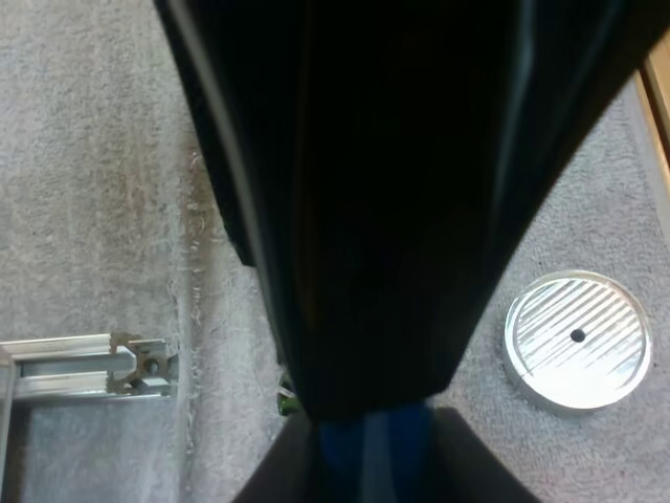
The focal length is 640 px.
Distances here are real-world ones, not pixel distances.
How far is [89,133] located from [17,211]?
51mm

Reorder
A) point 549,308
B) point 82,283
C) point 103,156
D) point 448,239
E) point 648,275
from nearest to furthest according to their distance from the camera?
point 448,239 < point 549,308 < point 648,275 < point 82,283 < point 103,156

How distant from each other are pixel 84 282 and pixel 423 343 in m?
0.26

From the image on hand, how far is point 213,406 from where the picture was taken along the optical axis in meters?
0.26

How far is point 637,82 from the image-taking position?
280 mm

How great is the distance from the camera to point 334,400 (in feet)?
0.23

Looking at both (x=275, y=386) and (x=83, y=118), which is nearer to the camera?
(x=275, y=386)

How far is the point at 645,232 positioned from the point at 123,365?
8.46 inches

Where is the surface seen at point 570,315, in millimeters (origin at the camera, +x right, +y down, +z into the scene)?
(77, 18, 222)

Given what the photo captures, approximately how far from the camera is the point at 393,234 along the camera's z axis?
2.34 inches

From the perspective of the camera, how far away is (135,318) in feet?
0.92

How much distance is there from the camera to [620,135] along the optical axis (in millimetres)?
273

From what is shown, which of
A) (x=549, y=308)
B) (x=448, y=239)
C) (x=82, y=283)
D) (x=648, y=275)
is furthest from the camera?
(x=82, y=283)

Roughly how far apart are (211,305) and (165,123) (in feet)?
0.32

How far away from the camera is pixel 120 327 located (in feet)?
0.92

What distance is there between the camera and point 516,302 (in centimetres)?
22.8

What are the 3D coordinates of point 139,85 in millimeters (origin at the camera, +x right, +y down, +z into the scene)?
(-104, -89, 322)

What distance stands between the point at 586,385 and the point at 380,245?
0.18 meters

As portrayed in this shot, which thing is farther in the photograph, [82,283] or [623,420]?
[82,283]

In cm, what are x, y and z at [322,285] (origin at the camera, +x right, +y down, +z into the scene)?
(-0.2, 0.2, 6.1)

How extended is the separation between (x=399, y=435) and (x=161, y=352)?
0.21 metres

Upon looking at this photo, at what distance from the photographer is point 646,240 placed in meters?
0.26

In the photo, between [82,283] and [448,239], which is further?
[82,283]
